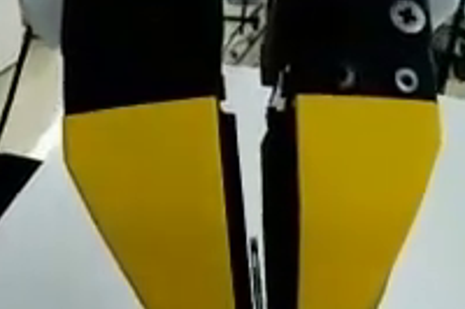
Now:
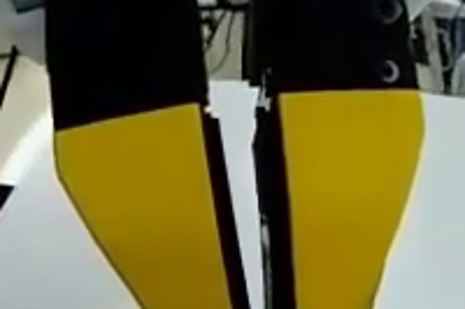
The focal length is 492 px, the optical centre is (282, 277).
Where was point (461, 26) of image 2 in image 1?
out of view
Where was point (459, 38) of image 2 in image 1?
out of view
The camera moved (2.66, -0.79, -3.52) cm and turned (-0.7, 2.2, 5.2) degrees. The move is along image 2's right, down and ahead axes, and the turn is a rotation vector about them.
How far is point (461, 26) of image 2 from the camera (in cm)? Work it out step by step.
Match in image 1: out of view, so can't triangulate
Depth ≈ 208.5 cm
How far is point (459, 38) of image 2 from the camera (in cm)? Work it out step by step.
Match in image 1: out of view, so can't triangulate
Depth ≈ 212.1 cm
